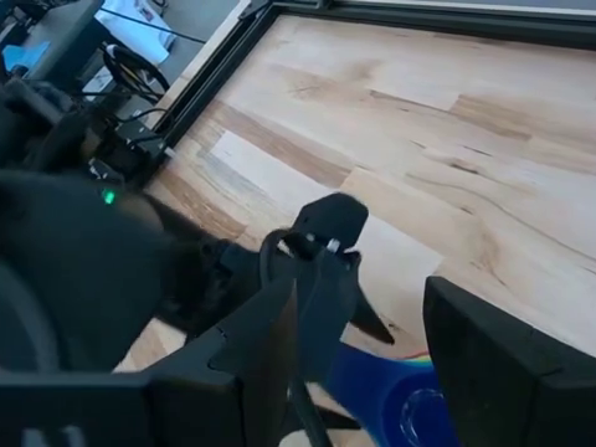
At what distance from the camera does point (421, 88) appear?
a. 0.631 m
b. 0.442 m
b
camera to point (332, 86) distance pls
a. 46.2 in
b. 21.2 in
b
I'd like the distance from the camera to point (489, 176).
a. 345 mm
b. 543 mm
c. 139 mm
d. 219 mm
a
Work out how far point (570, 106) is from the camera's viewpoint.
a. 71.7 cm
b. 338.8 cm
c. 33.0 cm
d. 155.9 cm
c
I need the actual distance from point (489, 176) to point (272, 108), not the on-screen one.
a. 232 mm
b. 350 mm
b
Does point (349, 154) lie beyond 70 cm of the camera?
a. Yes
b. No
b
